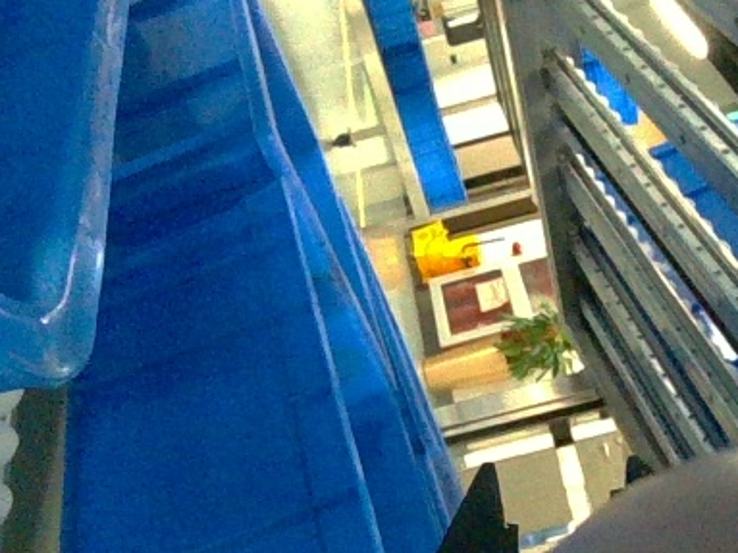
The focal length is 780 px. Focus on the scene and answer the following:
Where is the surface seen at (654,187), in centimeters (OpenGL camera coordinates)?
(29.8, 9.4, -78.1)

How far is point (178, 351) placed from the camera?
1.671 ft

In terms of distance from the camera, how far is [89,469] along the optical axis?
1.519ft

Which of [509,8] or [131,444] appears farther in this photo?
[509,8]

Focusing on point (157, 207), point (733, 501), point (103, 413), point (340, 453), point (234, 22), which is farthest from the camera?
point (234, 22)

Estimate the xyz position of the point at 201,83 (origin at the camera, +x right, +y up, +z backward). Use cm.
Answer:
(-14.2, 16.7, -70.9)

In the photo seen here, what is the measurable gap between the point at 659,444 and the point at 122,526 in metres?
0.880

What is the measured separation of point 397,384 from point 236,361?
37.1cm

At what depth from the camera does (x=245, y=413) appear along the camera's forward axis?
0.457 metres

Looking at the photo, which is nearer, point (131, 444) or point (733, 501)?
point (733, 501)

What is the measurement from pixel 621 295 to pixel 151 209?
2.287 feet

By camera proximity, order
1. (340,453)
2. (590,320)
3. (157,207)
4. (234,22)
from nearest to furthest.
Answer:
(340,453) → (157,207) → (234,22) → (590,320)

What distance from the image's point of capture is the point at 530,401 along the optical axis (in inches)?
51.07

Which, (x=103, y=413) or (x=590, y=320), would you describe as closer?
(x=103, y=413)

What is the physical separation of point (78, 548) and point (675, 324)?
69.1 centimetres

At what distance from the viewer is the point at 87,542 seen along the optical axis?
427mm

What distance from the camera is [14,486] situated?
0.418m

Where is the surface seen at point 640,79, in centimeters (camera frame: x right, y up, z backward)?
(24.4, 17.8, -67.7)

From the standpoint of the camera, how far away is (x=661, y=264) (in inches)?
35.65

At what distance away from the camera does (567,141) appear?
1.062m

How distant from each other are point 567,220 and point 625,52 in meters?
0.495

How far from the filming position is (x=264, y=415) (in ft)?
1.481

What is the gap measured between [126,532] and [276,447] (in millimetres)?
88
